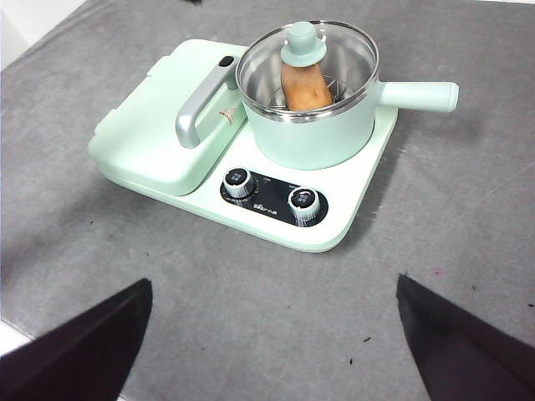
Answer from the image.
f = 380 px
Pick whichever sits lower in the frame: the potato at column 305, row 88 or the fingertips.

the fingertips

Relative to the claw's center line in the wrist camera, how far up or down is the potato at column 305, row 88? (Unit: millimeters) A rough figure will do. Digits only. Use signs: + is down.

-37

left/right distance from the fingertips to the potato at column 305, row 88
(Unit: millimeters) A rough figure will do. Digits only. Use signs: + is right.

34

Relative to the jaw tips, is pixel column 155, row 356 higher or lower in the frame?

lower

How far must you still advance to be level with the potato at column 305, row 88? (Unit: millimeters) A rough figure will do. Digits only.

320

